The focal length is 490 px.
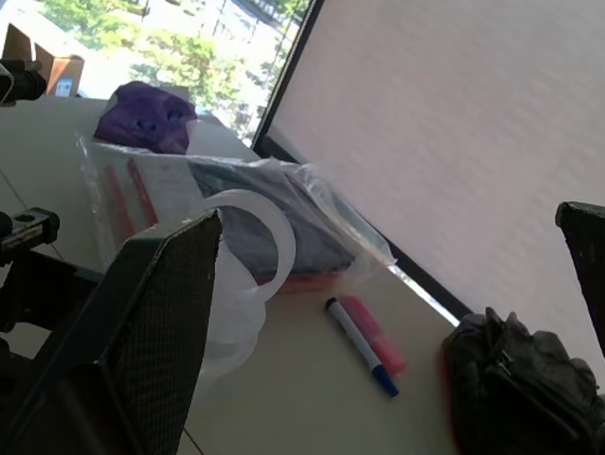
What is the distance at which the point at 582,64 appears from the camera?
678mm

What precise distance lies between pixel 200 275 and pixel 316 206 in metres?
0.521

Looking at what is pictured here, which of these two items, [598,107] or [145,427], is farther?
[598,107]

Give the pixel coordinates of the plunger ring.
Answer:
[261,246]

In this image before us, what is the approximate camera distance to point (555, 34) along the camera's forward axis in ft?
2.281

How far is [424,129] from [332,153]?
21.8cm

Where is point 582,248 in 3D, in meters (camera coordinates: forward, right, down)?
(0.091, 0.054, 0.004)

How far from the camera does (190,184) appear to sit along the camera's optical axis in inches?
20.63

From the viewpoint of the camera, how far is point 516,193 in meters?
0.768

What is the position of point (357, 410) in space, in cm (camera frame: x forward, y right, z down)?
(46.2, 5.2, 17.1)

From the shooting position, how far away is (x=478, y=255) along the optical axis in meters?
0.824

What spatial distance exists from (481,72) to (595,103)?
18.3 cm

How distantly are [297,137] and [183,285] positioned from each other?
3.333 feet

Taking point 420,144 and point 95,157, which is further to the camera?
point 420,144

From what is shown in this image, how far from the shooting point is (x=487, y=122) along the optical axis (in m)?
0.785

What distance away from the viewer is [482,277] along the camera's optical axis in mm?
823

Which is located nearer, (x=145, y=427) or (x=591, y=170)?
(x=145, y=427)

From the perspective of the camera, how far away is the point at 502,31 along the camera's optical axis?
2.450ft
